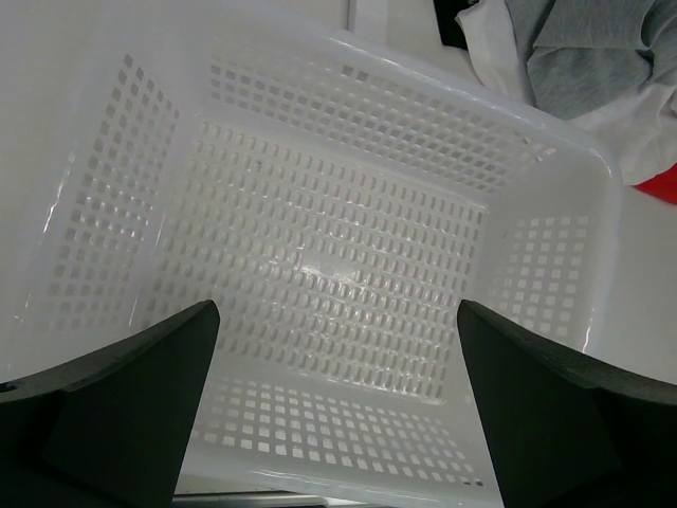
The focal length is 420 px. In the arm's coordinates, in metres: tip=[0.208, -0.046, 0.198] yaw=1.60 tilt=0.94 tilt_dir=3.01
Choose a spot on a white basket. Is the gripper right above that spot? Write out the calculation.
White basket: at (424, 80)
Going straight down, the gripper lands at: (291, 291)
Offset right in the image ~ 0.075 m
Offset up in the image ~ 0.134 m
Image right, in the arm's axes = (cos(yaw), sin(yaw)) = (cos(1.60), sin(1.60)) = (-0.029, 1.000)
Image up, in the arm's axes = (-sin(yaw), cos(yaw)) = (-1.000, -0.029)
Move = offset right * image right + offset up * image up = 0.075 * (-0.029, 1.000) + 0.134 * (-1.000, -0.029) = (-0.136, 0.071) m
New position = tip + move = (0.208, -0.046) + (-0.136, 0.071) = (0.072, 0.025) m
Length of the move = sqrt((-0.136)**2 + 0.071**2) = 0.153 m
Lined up (within 0.02 m)? 0.153 >= 0.02, so no
